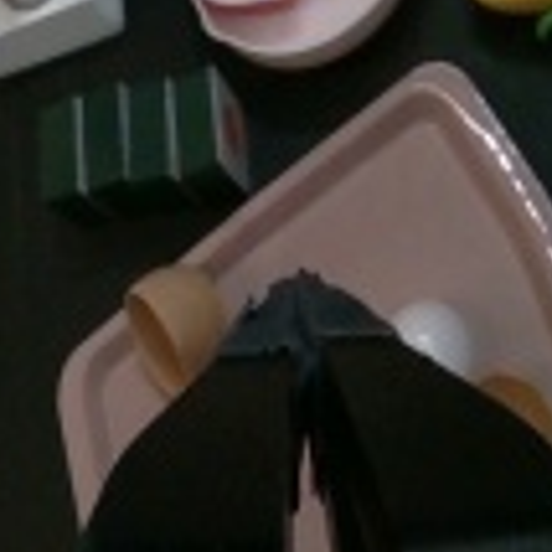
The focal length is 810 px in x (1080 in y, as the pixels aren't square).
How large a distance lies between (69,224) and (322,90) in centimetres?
14.1

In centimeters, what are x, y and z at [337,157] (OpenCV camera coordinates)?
(2.7, -4.0, 35.9)

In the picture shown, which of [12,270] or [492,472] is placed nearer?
[492,472]

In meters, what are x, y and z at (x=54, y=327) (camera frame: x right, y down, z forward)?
(-0.111, 0.019, 0.405)

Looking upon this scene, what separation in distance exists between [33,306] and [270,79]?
149 millimetres

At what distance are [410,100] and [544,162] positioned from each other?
0.195 ft

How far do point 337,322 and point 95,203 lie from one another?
0.28 m

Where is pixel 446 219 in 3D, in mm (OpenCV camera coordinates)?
(72, -18, 344)

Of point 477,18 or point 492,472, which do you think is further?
point 477,18

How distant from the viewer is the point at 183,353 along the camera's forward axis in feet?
1.11

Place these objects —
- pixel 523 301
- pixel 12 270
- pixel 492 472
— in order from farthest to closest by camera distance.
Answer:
pixel 12 270 > pixel 523 301 > pixel 492 472

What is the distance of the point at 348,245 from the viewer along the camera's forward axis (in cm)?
35.7

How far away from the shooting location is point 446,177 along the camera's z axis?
347mm

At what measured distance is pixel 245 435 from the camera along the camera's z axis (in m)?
0.09

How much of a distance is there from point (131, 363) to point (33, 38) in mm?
147

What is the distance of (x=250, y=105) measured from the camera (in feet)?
1.29

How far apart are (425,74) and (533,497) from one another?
0.29 meters

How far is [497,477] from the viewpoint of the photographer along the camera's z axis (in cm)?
8.3

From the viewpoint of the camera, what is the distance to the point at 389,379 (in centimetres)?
10.3

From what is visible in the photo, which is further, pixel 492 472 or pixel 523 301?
pixel 523 301

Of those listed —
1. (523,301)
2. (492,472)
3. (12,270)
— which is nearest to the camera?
(492,472)

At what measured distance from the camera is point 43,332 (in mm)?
407

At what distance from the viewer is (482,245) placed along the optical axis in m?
0.34
